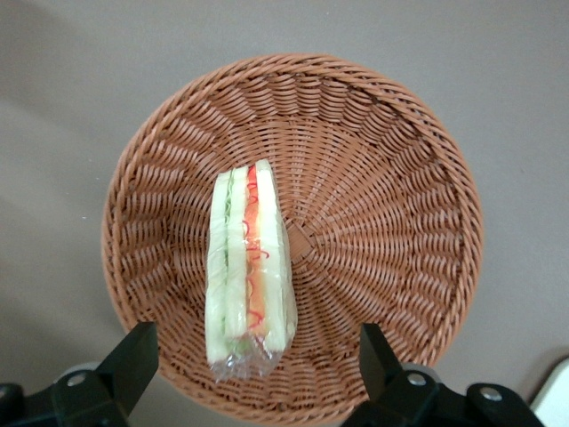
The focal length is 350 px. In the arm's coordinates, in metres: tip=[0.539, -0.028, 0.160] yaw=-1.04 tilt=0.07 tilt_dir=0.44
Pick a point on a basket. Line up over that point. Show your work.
Basket: at (380, 205)
Going straight down, the gripper lands at: (265, 298)
Offset right in the image ≈ 0.095 m
Offset up in the image ≈ 0.050 m
Image right, in the arm's axes = (cos(yaw), sin(yaw)) = (cos(-1.04), sin(-1.04)) = (0.506, -0.862)
Image up, in the arm's axes = (-sin(yaw), cos(yaw)) = (0.862, 0.506)
Move = offset right × image right + offset up × image up = 0.095 × (0.506, -0.862) + 0.050 × (0.862, 0.506) = (0.091, -0.057) m
Goal = tip + move = (0.539, -0.028) + (0.091, -0.057) = (0.630, -0.085) m
Distance to move = √(0.091² + (-0.057)²) = 0.107 m
Lined up before the move (within 0.02 m)? 0.107 ≥ 0.02, so no
